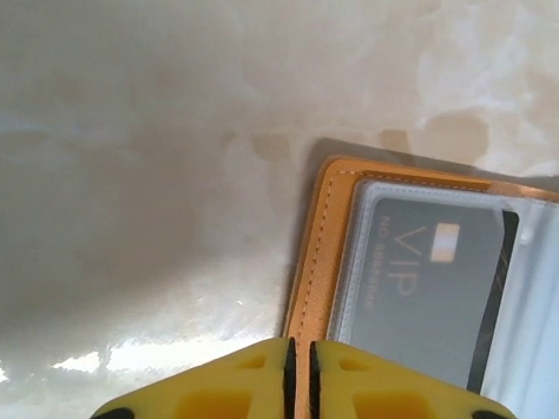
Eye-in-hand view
Ignoring sideways offset, the black VIP credit card is ahead of the fingertips along the approach axis by 3.7 cm.
The sideways correction needed to align the end effector with the black VIP credit card is 3.5 cm right.
